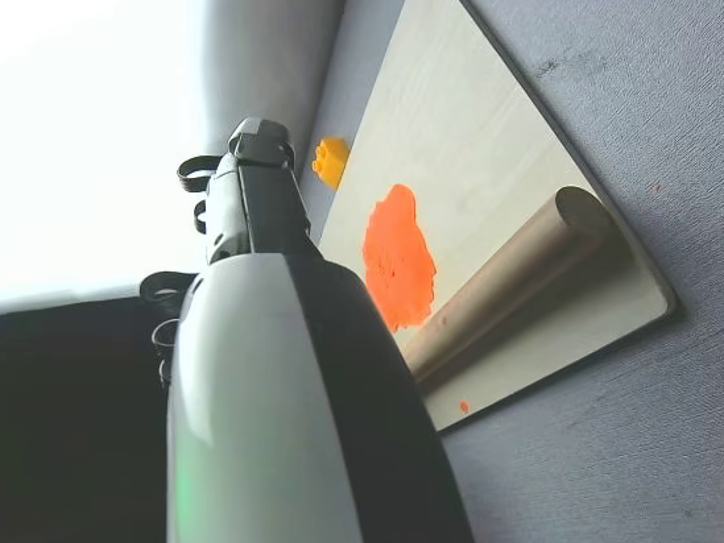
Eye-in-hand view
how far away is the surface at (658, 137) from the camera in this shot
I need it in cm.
15 centimeters.

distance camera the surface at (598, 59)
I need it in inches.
7 inches.

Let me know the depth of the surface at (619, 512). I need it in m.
0.18 meters.

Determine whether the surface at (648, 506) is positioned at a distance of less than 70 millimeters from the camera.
No.

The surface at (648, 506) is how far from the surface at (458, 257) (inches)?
6 inches.

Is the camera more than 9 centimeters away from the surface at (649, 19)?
Yes.

